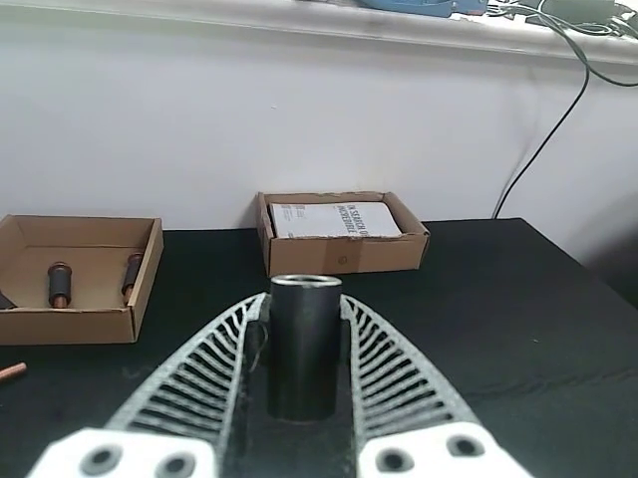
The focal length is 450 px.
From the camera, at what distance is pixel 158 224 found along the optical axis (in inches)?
20.18

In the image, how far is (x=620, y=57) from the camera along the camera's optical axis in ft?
1.871

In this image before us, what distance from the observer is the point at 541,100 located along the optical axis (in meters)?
0.588

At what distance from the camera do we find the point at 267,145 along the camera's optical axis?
547 mm

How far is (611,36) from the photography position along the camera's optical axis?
55.5cm

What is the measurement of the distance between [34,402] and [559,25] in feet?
2.168

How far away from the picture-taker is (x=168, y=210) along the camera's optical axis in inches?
22.25

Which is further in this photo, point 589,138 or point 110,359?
point 589,138

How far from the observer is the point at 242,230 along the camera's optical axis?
1.980 feet

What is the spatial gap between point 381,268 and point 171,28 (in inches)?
13.48

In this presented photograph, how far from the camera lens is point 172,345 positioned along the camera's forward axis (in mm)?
418

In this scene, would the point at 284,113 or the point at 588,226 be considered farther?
the point at 588,226

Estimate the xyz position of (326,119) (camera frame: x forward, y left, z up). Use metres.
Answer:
(0.545, -0.012, 0.135)

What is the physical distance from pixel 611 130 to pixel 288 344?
2.254 ft

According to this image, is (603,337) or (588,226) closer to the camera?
(603,337)

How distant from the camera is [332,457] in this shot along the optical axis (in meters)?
0.330

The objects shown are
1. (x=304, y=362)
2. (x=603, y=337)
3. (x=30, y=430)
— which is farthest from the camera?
(x=603, y=337)

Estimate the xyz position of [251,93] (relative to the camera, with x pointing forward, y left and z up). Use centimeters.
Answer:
(51.2, 7.3, 15.7)

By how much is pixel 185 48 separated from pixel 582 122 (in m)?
0.522

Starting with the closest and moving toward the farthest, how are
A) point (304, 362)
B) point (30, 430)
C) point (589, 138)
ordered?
point (304, 362) → point (30, 430) → point (589, 138)

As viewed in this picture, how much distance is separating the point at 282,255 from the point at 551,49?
1.332ft

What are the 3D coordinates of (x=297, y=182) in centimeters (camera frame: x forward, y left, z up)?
(57.9, 2.5, 6.3)
